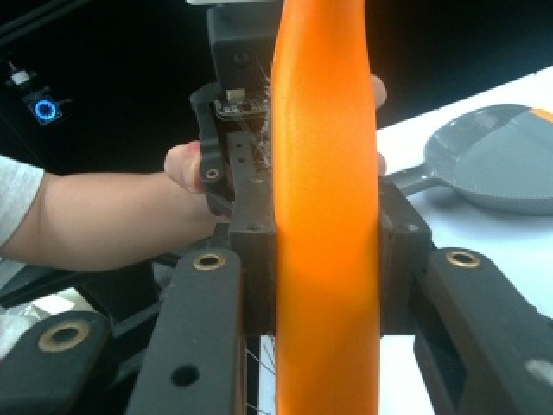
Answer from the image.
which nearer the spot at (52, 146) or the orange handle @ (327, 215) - The orange handle @ (327, 215).
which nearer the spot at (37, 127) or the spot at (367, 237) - The spot at (367, 237).
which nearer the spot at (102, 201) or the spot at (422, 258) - The spot at (422, 258).
